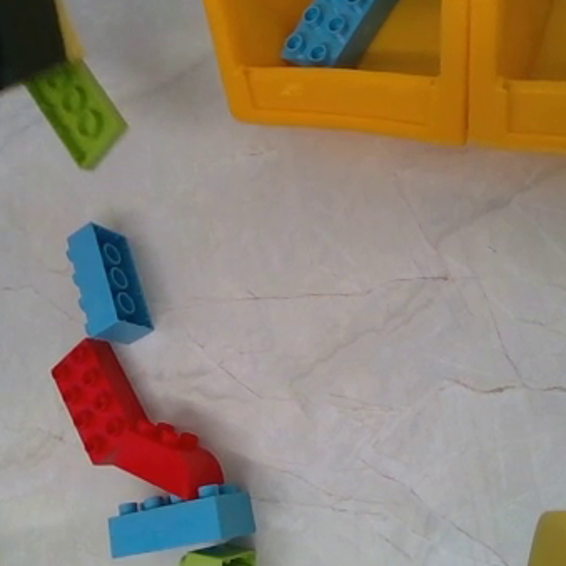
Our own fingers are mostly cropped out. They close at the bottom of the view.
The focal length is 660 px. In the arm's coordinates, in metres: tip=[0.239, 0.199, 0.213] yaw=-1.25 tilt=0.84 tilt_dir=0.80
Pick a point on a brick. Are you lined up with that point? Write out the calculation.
Brick: at (75, 107)
Spot straight below the gripper: (487, 502)
Gap right in the picture: about -0.163 m
Gap up in the picture: about 0.187 m
Picture right, in the arm's axes = (cos(yaw), sin(yaw)) = (cos(-1.25), sin(-1.25)) = (0.315, -0.949)
Picture up, in the arm's axes = (-sin(yaw), cos(yaw)) = (0.949, 0.315)
Move = gap right * picture right + gap up * picture up = -0.163 * (0.315, -0.949) + 0.187 * (0.949, 0.315) = (0.126, 0.214) m
New position = tip + move = (0.239, 0.199) + (0.126, 0.214) = (0.365, 0.413) m
Length of the move = sqrt(0.126^2 + 0.214^2) = 0.248 m
Lined up (within 0.02 m)? 0.248 >= 0.02, so no
